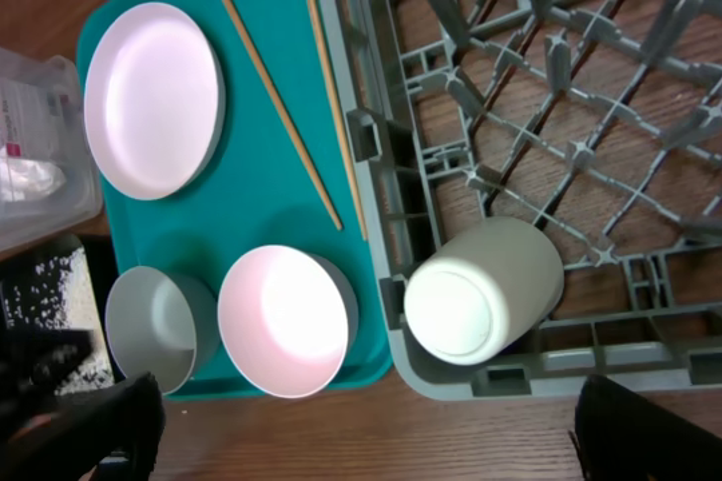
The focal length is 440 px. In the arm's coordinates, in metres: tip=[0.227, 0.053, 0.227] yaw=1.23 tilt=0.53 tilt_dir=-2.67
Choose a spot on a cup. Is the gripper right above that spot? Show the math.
Cup: at (487, 289)
Going straight down, the gripper lands at: (468, 295)
Offset right in the image: about 0.008 m
Offset up in the image: about 0.004 m
Image right, in the arm's axes = (cos(yaw), sin(yaw)) = (cos(1.23), sin(1.23)) = (0.334, 0.942)
Image up, in the arm's axes = (-sin(yaw), cos(yaw)) = (-0.942, 0.334)
Move = offset right * image right + offset up * image up = 0.008 * (0.334, 0.942) + 0.004 * (-0.942, 0.334) = (-0.001, 0.009) m
New position = tip + move = (0.227, 0.053) + (-0.001, 0.009) = (0.226, 0.062) m
Length of the move = sqrt((-0.001)^2 + 0.009^2) = 0.009 m
Lined up (within 0.02 m)? 0.009 < 0.02, so yes
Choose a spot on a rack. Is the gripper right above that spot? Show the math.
Rack: at (613, 360)
Going straight down, the gripper lands at: (468, 295)
Offset right in the image: about 0.065 m
Offset up in the image: about -0.034 m
Image right, in the arm's axes = (cos(yaw), sin(yaw)) = (cos(1.23), sin(1.23)) = (0.334, 0.942)
Image up, in the arm's axes = (-sin(yaw), cos(yaw)) = (-0.942, 0.334)
Move = offset right * image right + offset up * image up = 0.065 * (0.334, 0.942) + (-0.034) * (-0.942, 0.334) = (0.054, 0.050) m
New position = tip + move = (0.227, 0.053) + (0.054, 0.050) = (0.281, 0.103) m
Length of the move = sqrt(0.054^2 + 0.050^2) = 0.074 m
Lined up (within 0.02 m)? 0.074 >= 0.02, so no
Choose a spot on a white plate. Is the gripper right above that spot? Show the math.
White plate: at (153, 99)
Going straight down, the gripper lands at: (468, 295)
Offset right in the image: about -0.339 m
Offset up in the image: about 0.148 m
Image right, in the arm's axes = (cos(yaw), sin(yaw)) = (cos(1.23), sin(1.23)) = (0.334, 0.942)
Image up, in the arm's axes = (-sin(yaw), cos(yaw)) = (-0.942, 0.334)
Move = offset right * image right + offset up * image up = -0.339 * (0.334, 0.942) + 0.148 * (-0.942, 0.334) = (-0.253, -0.270) m
New position = tip + move = (0.227, 0.053) + (-0.253, -0.270) = (-0.026, -0.217) m
Length of the move = sqrt((-0.253)^2 + (-0.270)^2) = 0.370 m
Lined up (within 0.02 m)? 0.370 >= 0.02, so no
